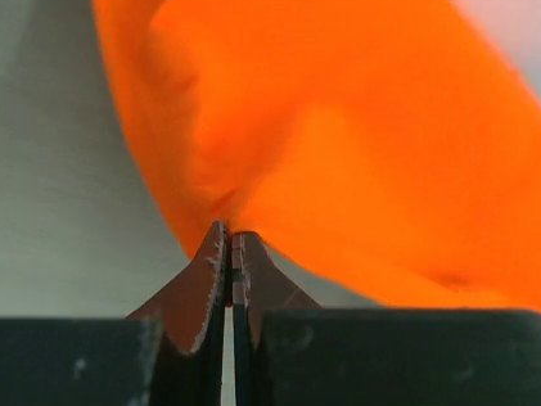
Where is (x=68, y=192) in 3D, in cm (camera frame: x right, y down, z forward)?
(-17.7, -1.0, 43.4)

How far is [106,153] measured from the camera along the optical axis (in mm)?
458

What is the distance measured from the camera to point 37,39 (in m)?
0.43

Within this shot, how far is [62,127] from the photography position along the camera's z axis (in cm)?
43.4

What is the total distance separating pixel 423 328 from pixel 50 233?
0.43 m

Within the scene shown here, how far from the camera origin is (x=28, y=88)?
0.42 meters

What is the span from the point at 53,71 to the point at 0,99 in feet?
0.17

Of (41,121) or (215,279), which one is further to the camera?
(41,121)

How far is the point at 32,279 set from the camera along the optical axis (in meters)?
0.41

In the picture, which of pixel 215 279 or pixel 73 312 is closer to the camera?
pixel 215 279

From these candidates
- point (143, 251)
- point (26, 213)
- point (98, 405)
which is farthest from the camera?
point (143, 251)

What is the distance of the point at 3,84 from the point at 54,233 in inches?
5.24

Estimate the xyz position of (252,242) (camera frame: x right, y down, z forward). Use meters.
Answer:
(-0.005, 0.009, 0.123)

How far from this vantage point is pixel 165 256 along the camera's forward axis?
48.8 centimetres

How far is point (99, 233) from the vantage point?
0.45 meters

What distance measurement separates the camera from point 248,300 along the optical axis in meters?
0.09

